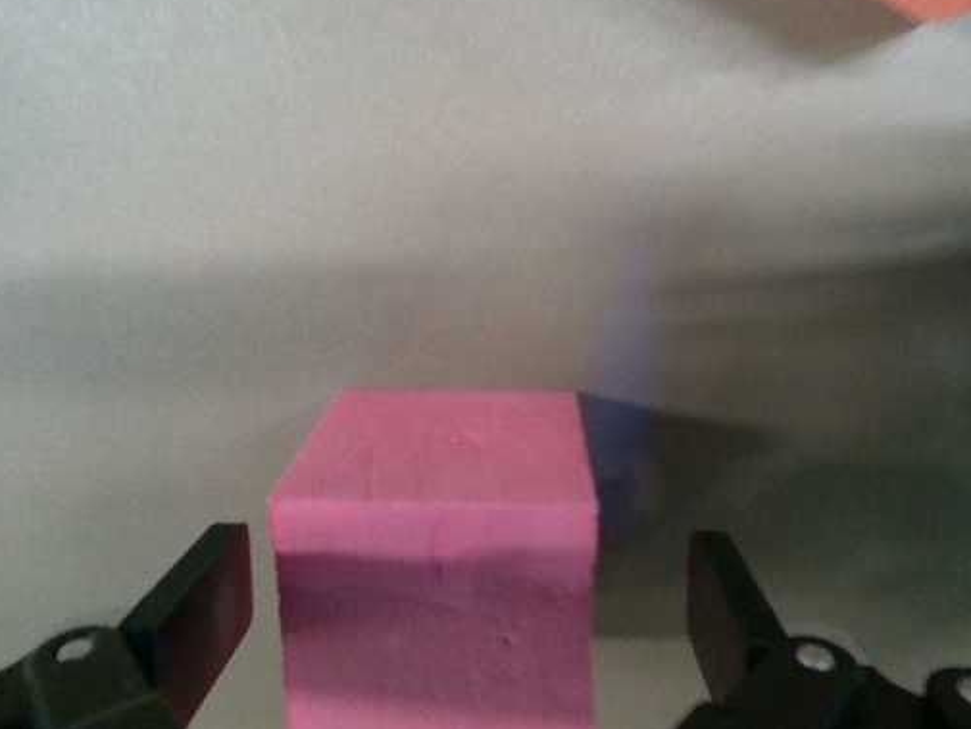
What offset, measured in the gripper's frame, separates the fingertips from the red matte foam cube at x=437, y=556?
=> Left 0.3 cm; up 2.0 cm; back 3.7 cm
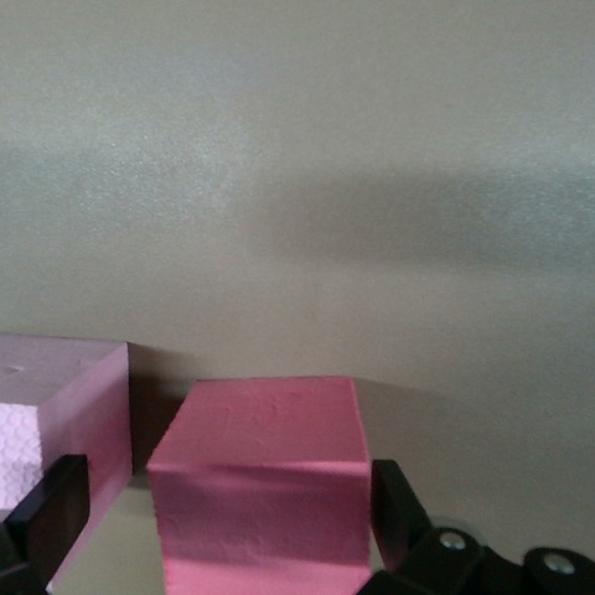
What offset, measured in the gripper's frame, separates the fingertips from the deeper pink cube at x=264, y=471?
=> Right 1.1 cm; up 2.1 cm; back 3.6 cm
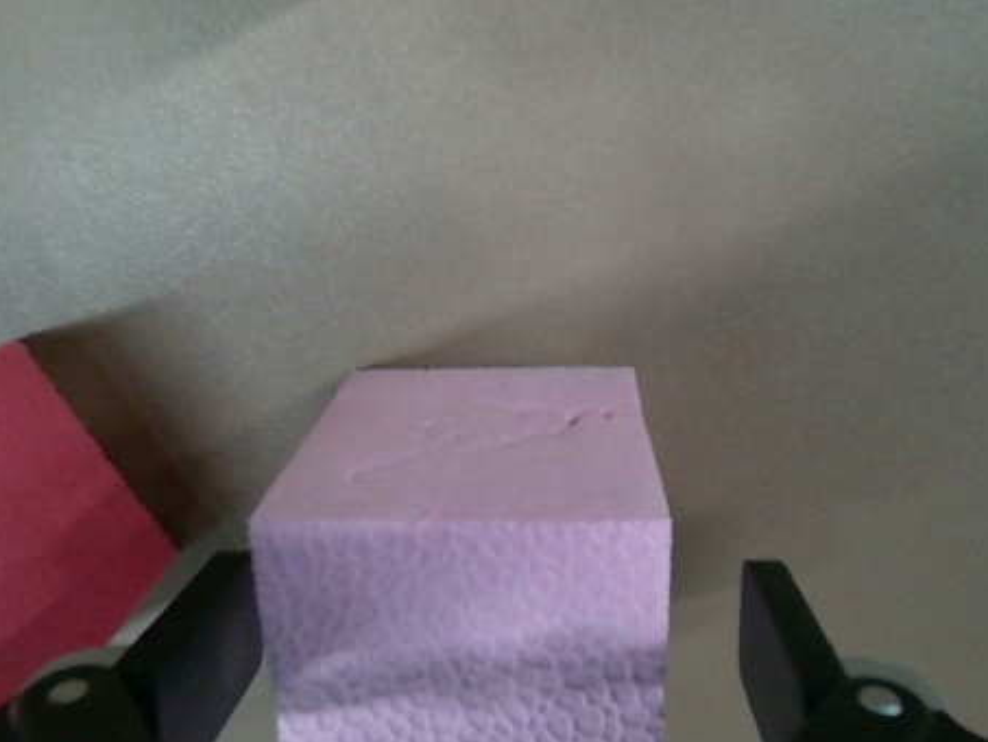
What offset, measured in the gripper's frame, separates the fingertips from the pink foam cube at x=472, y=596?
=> Left 0.1 cm; up 2.1 cm; back 4.1 cm
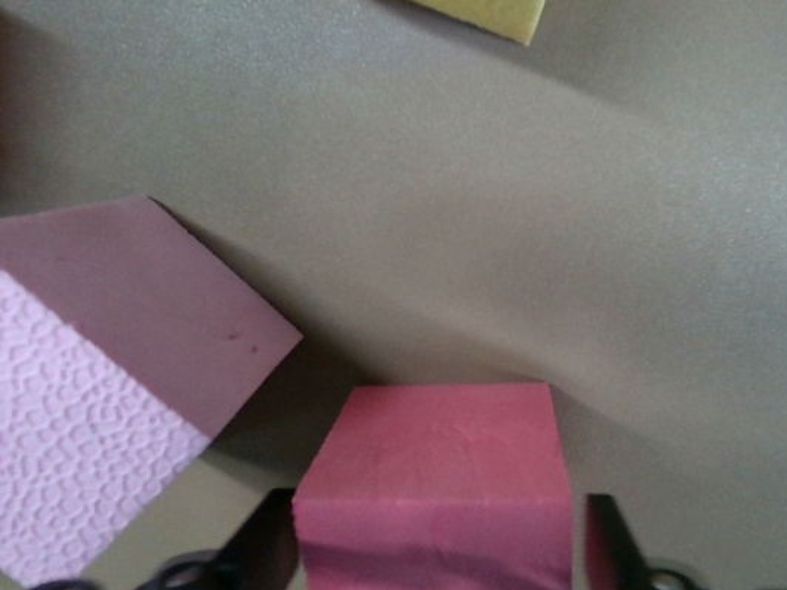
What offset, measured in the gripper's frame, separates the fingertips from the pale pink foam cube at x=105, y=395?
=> Left 6.3 cm; up 5.1 cm; back 4.8 cm
